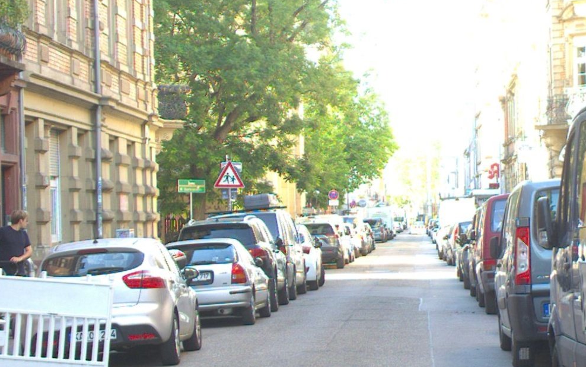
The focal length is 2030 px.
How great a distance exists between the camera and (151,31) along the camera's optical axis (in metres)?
50.7

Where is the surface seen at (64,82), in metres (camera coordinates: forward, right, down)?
(38.82, -4.32, -1.89)

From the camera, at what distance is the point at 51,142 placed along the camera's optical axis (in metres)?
38.5

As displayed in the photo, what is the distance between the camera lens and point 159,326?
22.2 metres

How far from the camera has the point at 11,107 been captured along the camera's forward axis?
112 ft

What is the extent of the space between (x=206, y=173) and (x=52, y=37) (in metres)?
31.1

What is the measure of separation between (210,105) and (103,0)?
2104 cm

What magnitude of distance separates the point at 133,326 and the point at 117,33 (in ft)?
75.9

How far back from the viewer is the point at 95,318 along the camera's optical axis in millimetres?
18774

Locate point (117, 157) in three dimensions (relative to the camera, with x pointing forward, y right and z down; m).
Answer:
(44.53, -3.83, -0.55)

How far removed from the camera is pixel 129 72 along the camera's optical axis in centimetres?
4595

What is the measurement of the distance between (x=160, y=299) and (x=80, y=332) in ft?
11.5

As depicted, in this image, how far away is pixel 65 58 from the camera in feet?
128

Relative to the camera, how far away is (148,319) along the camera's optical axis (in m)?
22.1

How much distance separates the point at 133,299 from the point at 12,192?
1247 centimetres

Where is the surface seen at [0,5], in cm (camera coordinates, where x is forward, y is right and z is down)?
(2962, -421, -254)

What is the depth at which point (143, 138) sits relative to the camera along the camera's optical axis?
160ft

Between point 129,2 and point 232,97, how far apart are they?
70.8 feet
